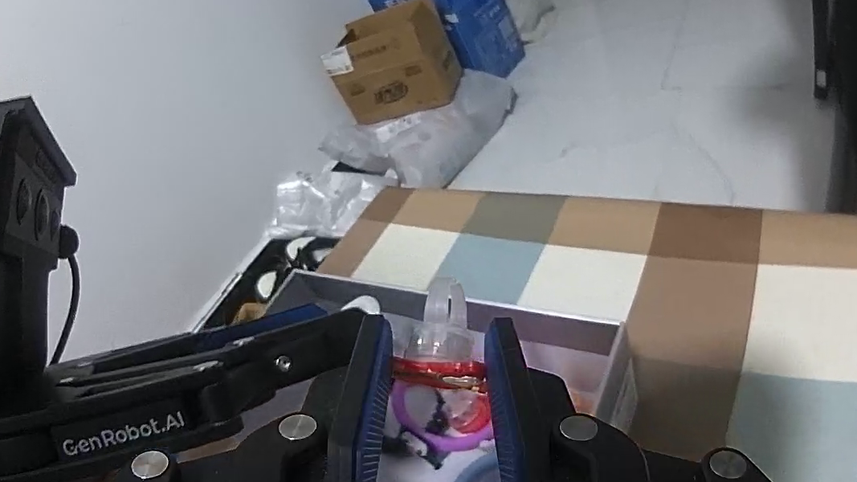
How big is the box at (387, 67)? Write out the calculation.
True span ≈ 28.7 cm
Edges: (338, 88), (449, 42)
Span in the image = √((449 - 338)² + (88 - 42)²) = 120 px
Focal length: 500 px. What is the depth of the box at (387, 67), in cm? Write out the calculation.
Depth = focal length · true span / span in the image = 500 · 28.7 / 120 = 119.6 cm
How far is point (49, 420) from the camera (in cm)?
8.0
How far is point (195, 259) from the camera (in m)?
0.98
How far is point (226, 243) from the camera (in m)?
1.04
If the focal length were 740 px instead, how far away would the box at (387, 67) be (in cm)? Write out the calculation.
Depth = focal length · true span / span in the image = 740 · 28.7 / 120 = 177.0 cm
